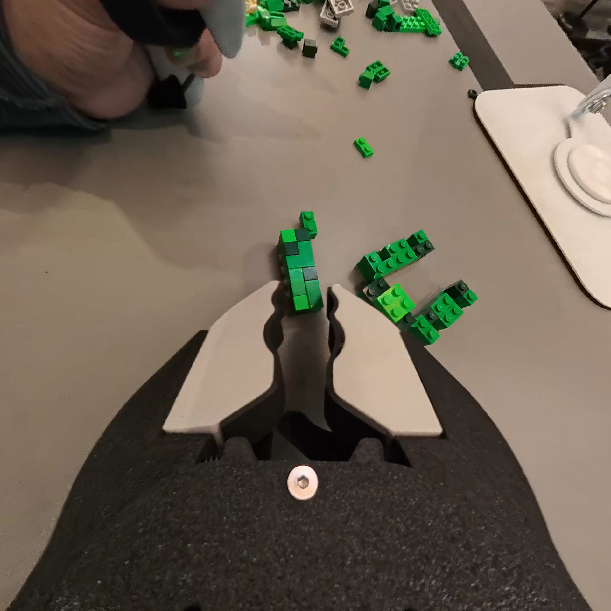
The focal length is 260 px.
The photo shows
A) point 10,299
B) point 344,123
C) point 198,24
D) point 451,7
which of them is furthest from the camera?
point 451,7

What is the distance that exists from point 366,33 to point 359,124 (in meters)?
0.117

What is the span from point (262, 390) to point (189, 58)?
166mm

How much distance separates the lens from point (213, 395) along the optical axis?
0.070 metres

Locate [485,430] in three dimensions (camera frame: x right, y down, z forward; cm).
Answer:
(4.4, 3.0, 6.3)

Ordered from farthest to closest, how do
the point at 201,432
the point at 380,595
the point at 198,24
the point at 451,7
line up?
the point at 451,7 → the point at 198,24 → the point at 201,432 → the point at 380,595

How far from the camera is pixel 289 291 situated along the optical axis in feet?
0.478

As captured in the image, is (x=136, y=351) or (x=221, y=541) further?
(x=136, y=351)

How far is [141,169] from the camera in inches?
6.19

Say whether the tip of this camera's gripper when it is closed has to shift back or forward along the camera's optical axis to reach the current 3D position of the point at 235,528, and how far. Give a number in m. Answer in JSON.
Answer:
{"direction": "back", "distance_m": 0.100}

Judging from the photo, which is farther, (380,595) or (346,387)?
(346,387)

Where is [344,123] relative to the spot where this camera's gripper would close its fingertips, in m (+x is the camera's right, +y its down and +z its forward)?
(0.030, -0.134, 0.059)

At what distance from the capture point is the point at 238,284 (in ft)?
0.490

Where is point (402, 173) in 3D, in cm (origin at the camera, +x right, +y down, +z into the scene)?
(7.6, -10.3, 20.0)

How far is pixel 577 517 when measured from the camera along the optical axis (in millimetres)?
150

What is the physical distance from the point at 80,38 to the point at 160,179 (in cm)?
6.1

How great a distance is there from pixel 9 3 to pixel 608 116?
1.638ft

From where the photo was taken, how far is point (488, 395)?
161 millimetres

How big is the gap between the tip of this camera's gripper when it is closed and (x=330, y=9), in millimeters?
269

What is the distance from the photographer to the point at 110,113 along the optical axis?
5.80 inches

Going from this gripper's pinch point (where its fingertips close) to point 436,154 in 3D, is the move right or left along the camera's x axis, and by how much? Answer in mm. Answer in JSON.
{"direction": "right", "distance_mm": 109}

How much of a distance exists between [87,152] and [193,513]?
0.659 ft

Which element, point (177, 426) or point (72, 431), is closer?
point (177, 426)

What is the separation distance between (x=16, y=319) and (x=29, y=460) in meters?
0.064

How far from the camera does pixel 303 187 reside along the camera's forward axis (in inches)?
7.02

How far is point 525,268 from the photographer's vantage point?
0.198 meters

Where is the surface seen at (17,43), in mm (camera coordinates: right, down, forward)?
(-122, -111, 108)
